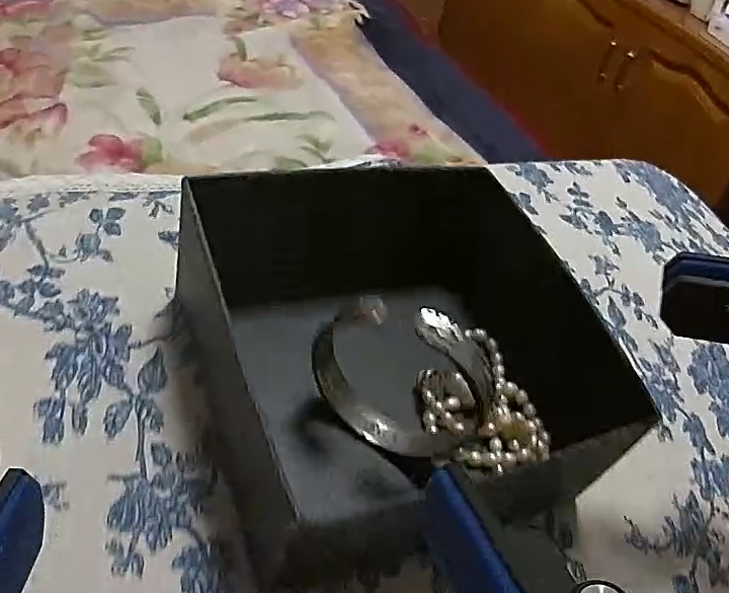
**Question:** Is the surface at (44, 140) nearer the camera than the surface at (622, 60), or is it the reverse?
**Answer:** the surface at (44, 140)

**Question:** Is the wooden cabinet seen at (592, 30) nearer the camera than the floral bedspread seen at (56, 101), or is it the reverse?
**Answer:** the floral bedspread

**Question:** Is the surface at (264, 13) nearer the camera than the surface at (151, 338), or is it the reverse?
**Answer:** the surface at (151, 338)

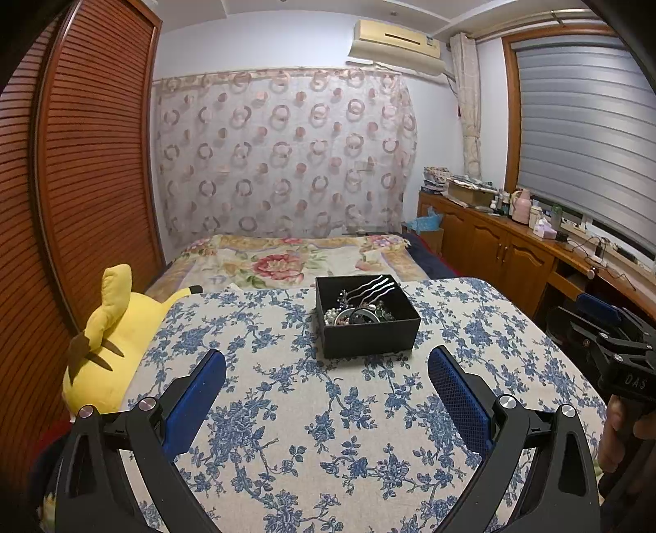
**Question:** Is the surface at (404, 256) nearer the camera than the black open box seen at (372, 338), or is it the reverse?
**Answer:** the black open box seen at (372, 338)

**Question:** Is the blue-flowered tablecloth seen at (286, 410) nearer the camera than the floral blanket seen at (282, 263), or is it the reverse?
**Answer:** the blue-flowered tablecloth

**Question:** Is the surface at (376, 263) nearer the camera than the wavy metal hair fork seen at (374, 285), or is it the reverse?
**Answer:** the wavy metal hair fork seen at (374, 285)

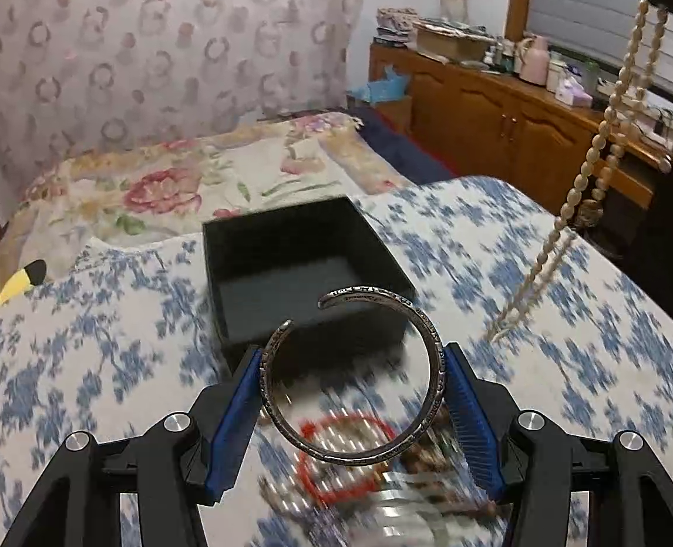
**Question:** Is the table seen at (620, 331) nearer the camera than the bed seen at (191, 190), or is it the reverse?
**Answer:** the table

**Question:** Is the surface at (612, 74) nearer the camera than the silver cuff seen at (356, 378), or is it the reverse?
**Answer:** the silver cuff seen at (356, 378)

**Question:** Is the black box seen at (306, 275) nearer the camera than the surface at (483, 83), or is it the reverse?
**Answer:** the black box seen at (306, 275)

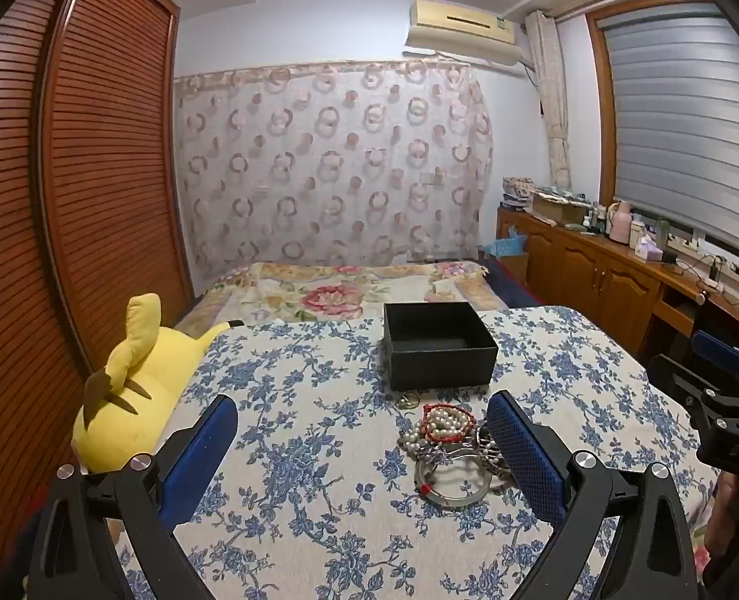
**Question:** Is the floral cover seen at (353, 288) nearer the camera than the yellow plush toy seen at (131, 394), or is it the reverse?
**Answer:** the yellow plush toy

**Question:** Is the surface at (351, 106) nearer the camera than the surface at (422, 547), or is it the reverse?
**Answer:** the surface at (422, 547)

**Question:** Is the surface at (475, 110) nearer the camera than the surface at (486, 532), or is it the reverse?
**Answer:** the surface at (486, 532)

